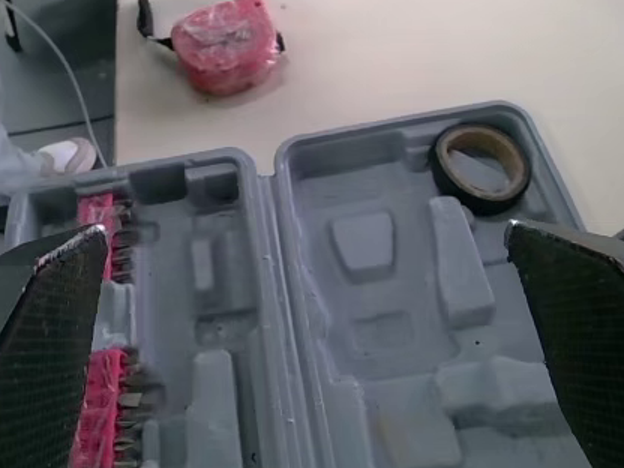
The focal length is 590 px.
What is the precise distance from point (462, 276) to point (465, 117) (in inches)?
3.16

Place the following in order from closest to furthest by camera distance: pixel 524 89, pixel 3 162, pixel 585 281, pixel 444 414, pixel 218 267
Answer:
1. pixel 585 281
2. pixel 444 414
3. pixel 218 267
4. pixel 524 89
5. pixel 3 162

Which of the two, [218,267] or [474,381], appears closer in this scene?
[474,381]

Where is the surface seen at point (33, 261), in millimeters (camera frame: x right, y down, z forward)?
(-36, 4, 73)

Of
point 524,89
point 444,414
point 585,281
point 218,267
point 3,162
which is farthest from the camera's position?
point 3,162

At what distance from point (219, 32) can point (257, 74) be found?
0.112 ft

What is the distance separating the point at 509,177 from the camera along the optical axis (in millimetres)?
272

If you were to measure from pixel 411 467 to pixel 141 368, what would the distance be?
11.2 centimetres

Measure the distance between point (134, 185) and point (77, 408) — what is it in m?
0.208

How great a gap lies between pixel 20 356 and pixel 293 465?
0.164 m

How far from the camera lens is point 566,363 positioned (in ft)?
0.292

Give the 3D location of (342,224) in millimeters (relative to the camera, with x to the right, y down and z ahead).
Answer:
(13, -5, 270)

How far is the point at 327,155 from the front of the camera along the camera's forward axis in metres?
0.283

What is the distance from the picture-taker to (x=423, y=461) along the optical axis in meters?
0.222

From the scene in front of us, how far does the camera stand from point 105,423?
0.224 m

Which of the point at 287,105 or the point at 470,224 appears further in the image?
the point at 287,105

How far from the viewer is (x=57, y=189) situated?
27.5 cm

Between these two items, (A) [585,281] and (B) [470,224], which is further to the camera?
(B) [470,224]

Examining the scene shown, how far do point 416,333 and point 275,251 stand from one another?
0.220ft

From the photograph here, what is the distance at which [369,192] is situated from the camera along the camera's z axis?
0.279 meters

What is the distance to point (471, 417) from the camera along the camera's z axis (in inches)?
8.97

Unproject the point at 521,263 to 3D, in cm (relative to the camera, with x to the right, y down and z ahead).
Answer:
(3.4, 0.5, 10.0)

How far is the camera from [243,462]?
22.1 cm
